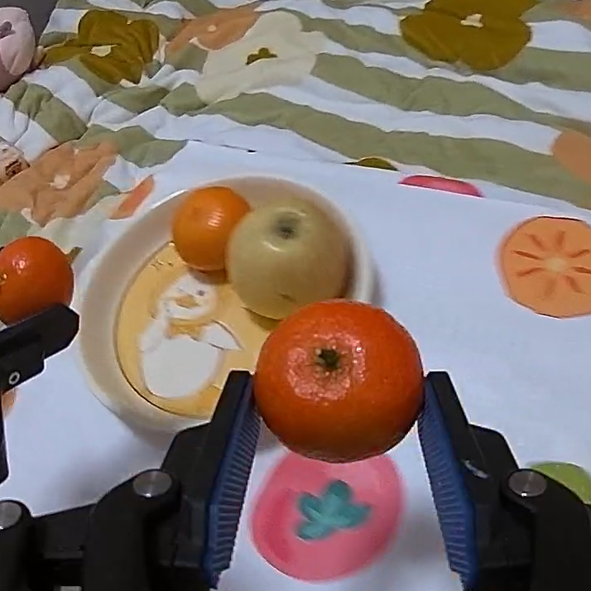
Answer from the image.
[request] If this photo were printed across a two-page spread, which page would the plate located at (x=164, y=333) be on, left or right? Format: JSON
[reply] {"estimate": "left"}
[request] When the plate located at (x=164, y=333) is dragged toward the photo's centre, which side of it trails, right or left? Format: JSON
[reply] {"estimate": "left"}
